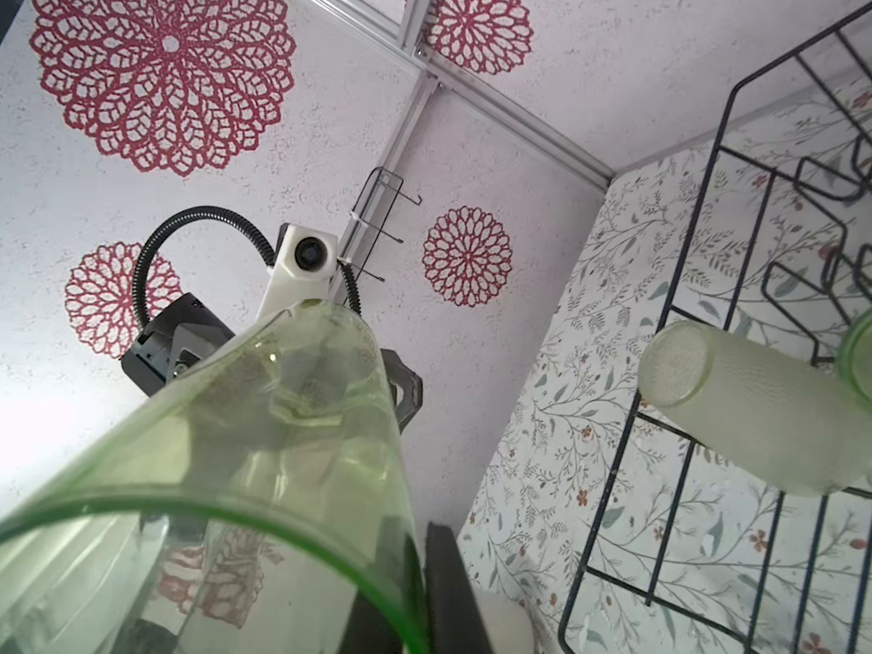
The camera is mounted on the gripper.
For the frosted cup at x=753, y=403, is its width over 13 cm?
No
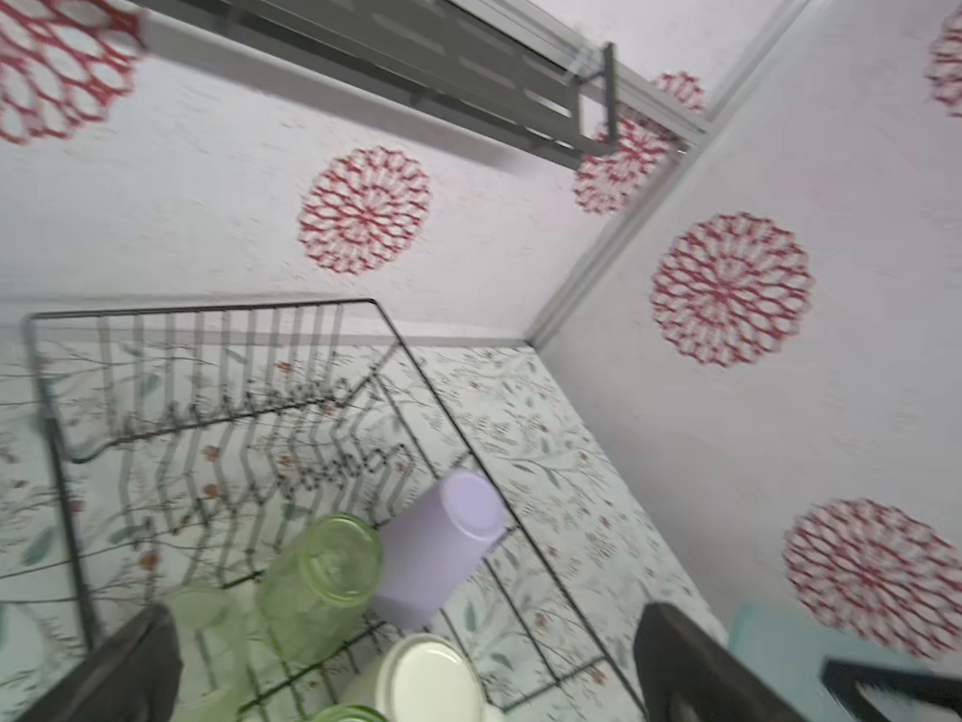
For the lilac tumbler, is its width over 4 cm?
Yes
